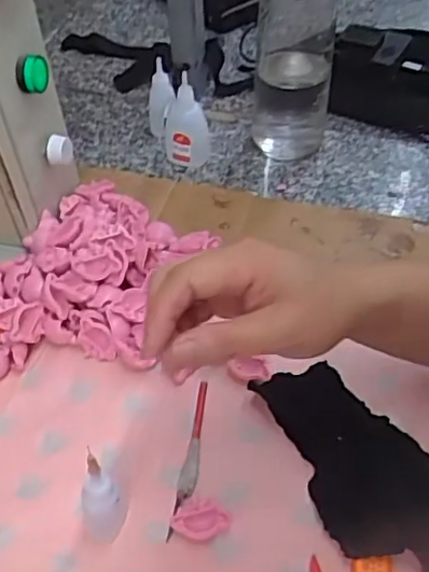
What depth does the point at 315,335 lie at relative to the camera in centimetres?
31.5

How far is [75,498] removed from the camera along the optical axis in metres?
0.41

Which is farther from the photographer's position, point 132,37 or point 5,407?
point 132,37

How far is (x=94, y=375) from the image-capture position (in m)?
0.48

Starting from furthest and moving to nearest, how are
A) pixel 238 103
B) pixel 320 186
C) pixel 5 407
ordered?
pixel 238 103, pixel 320 186, pixel 5 407

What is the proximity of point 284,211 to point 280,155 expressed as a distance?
85 mm

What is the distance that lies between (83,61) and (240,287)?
0.58 m

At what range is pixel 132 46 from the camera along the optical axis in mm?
809

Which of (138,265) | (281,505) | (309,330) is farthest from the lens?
(138,265)

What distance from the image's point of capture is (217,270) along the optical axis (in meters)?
0.31

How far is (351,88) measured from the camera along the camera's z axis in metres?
0.69

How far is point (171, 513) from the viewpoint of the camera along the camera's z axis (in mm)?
395

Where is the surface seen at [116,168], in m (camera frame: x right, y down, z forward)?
(-0.100, -0.118, 0.651)

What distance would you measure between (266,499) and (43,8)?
756mm

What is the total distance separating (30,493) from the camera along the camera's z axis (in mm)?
412

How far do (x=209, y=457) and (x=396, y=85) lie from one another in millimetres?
474

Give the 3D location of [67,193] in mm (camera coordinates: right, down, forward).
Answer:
(-138, -86, 594)

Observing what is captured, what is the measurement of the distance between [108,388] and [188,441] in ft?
0.25

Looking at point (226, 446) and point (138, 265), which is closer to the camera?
point (226, 446)

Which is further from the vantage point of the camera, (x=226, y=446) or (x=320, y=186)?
(x=320, y=186)

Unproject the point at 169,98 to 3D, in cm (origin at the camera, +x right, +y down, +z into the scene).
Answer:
(-4.7, -19.0, 66.1)

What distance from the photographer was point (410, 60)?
716mm

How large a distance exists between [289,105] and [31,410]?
417 mm
